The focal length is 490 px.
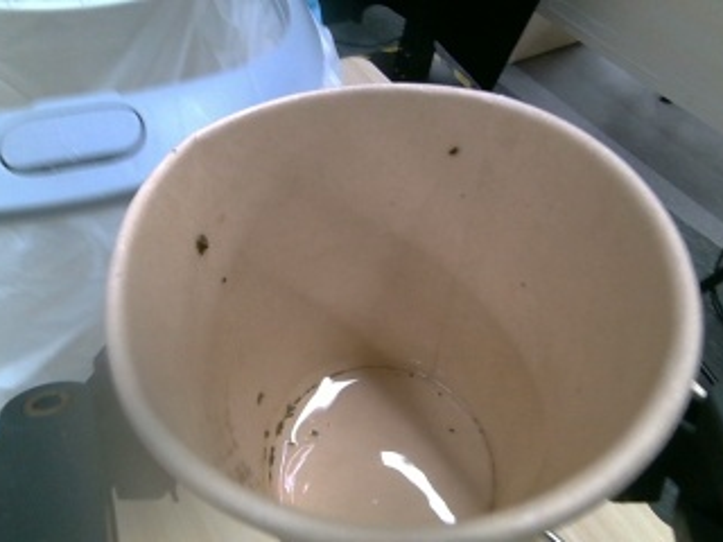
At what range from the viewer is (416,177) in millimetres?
116

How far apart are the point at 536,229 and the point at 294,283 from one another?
0.07 metres

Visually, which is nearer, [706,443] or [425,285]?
[706,443]

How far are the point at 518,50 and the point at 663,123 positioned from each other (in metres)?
0.56

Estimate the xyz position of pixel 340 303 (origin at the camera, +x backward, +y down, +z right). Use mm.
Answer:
(-158, 11, -7)

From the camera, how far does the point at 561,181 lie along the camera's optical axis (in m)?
0.09

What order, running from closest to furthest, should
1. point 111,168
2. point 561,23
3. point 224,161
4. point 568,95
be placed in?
point 224,161 < point 111,168 < point 561,23 < point 568,95

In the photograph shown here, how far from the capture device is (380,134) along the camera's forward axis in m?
0.11

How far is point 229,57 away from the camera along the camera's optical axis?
288 millimetres

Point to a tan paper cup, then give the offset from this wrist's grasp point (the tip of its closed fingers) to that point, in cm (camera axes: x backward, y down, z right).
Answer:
[403, 317], offset (-5.1, 0.9, 1.4)

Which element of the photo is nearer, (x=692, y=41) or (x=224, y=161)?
(x=224, y=161)

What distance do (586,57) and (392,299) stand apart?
2188 mm

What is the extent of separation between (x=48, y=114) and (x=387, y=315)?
0.12 meters

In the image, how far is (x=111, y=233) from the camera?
0.478ft

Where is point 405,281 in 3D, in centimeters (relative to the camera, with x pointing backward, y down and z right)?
(-15.1, 0.3, 1.3)

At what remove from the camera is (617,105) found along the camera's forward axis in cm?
182.6

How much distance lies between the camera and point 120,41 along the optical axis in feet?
0.90

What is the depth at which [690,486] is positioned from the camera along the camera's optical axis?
7.1 cm
